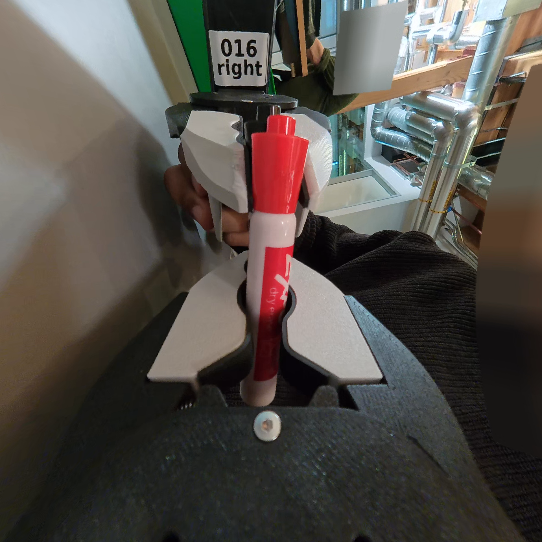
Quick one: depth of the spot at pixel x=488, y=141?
Roughly 245.4 centimeters from the viewpoint.

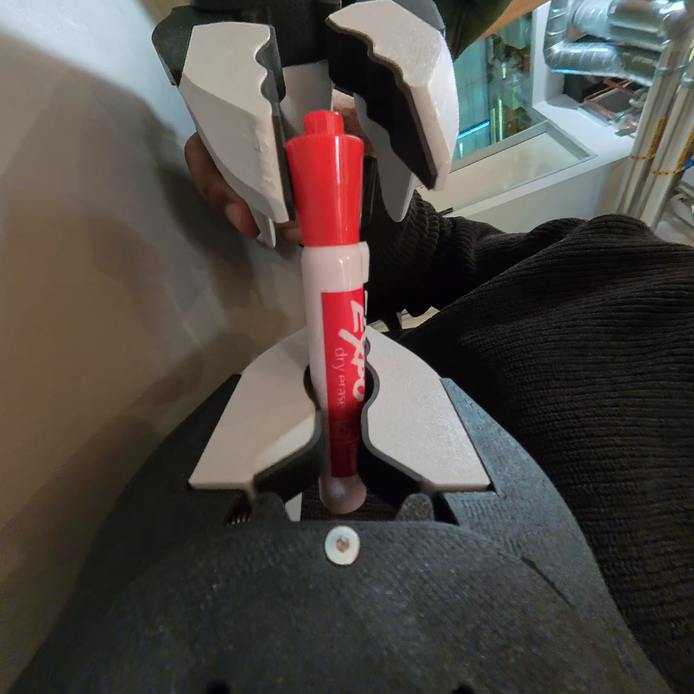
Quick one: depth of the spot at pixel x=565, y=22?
Roughly 267.9 centimeters from the viewpoint.

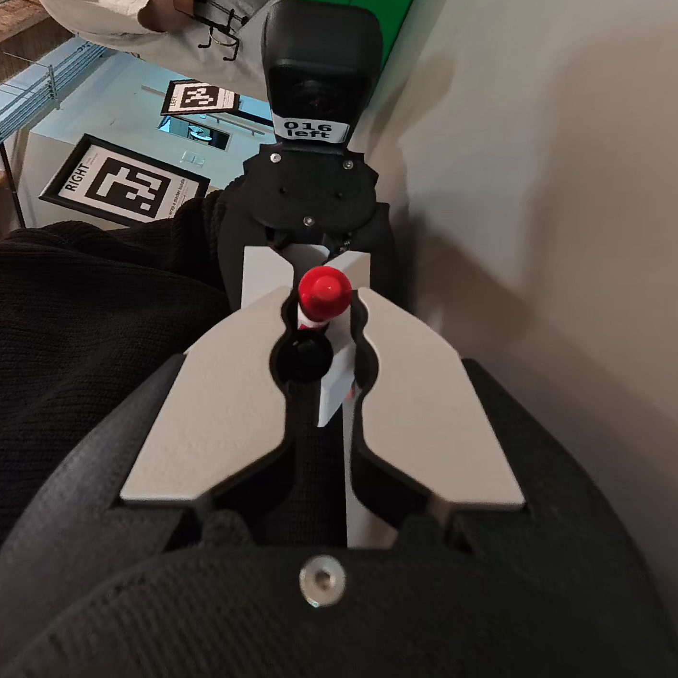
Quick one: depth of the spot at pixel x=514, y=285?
Roughly 14.0 centimeters from the viewpoint.

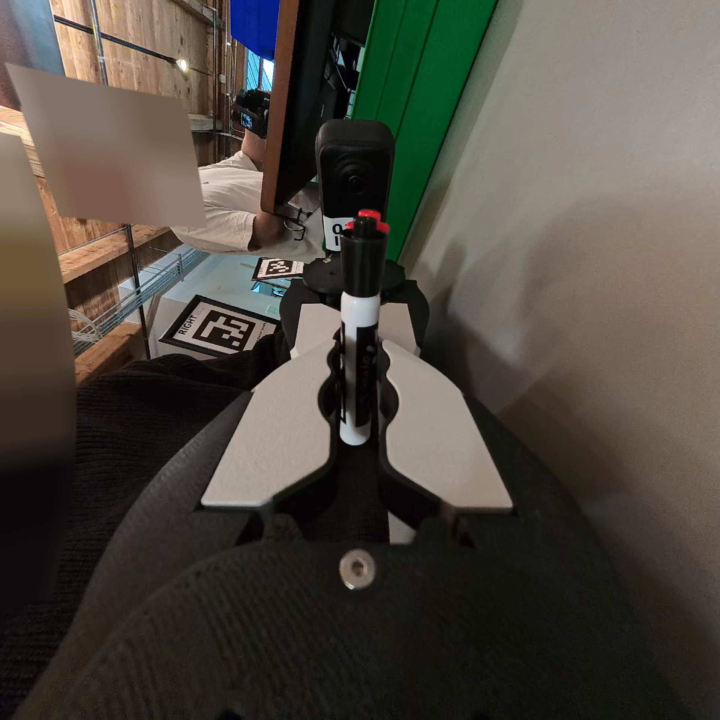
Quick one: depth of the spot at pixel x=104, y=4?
Roughly 282.8 centimeters from the viewpoint.

